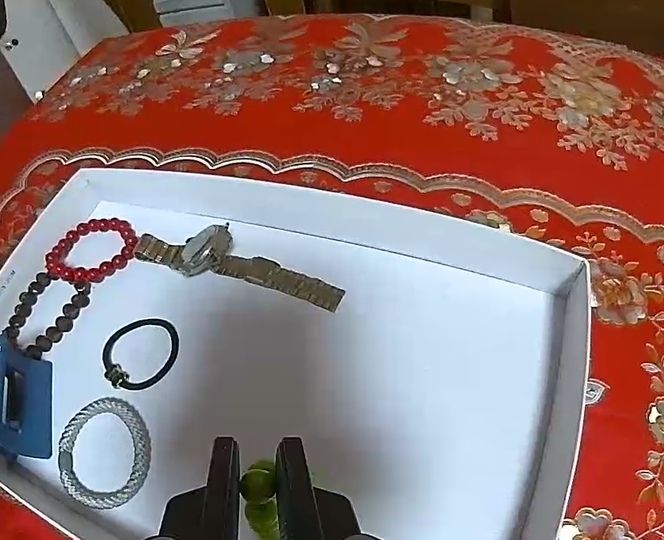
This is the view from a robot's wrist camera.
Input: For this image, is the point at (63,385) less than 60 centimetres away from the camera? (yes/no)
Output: yes
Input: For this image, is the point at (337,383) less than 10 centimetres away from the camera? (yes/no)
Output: no
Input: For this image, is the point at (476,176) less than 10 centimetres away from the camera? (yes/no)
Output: no
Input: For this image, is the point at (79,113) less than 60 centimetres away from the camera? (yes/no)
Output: yes
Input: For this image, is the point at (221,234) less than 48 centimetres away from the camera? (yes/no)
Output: yes
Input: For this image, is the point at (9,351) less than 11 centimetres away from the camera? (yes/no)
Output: no
